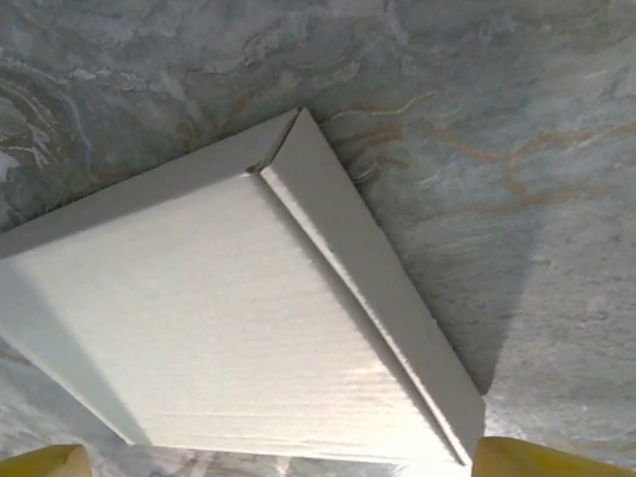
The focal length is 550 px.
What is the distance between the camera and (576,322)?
0.164m

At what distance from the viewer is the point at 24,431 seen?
50.7 centimetres

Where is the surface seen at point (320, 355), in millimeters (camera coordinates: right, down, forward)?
(0, 35, 165)

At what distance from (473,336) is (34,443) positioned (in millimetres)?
511

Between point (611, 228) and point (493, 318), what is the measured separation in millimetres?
48

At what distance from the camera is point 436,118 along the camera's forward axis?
13.5 cm

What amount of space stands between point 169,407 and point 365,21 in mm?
180

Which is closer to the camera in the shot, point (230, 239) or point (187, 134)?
point (230, 239)

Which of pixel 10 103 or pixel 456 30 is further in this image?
pixel 10 103

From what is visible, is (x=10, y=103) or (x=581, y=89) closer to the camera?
(x=581, y=89)

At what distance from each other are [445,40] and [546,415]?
141 mm

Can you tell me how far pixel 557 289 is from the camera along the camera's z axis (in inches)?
6.22

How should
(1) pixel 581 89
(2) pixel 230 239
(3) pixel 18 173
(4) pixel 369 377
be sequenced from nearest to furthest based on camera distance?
(1) pixel 581 89
(2) pixel 230 239
(4) pixel 369 377
(3) pixel 18 173

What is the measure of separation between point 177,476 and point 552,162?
38.6 centimetres

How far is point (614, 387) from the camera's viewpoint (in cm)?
17.7

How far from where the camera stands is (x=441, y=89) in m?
0.130

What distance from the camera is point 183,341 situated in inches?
7.33

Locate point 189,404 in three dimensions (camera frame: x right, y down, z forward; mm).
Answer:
(-54, 70, 225)

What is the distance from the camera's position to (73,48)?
0.520ft

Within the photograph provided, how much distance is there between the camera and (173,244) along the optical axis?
0.488 feet

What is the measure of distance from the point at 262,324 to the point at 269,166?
58mm

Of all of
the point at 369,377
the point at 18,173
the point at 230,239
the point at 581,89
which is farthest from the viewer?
the point at 18,173

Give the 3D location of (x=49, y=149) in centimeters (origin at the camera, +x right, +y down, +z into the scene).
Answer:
(-9.8, -3.3, 19.5)
